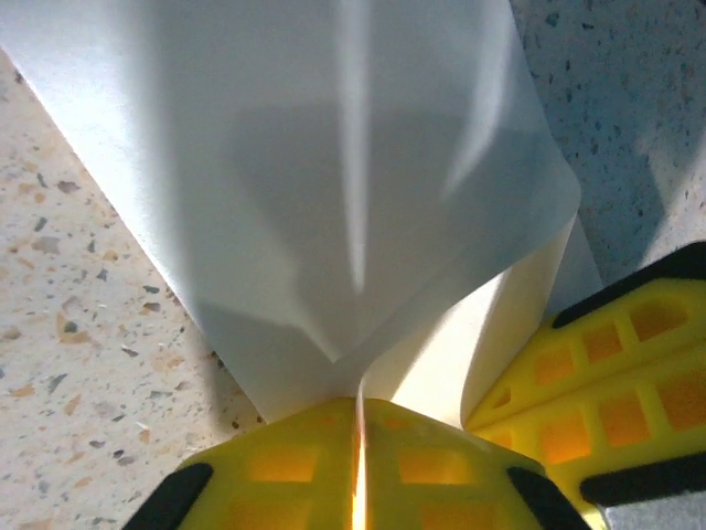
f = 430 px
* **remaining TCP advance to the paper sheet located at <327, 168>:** 1.8 cm.
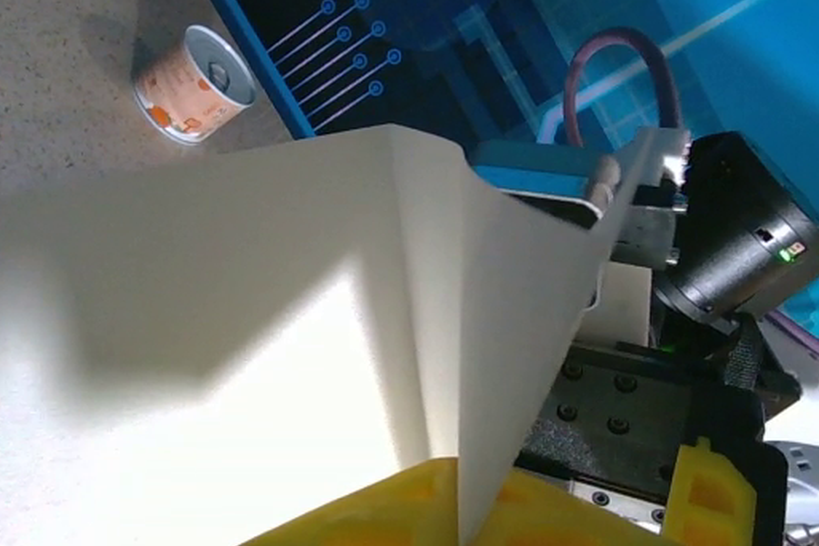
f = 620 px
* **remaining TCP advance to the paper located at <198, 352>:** 5.3 cm.
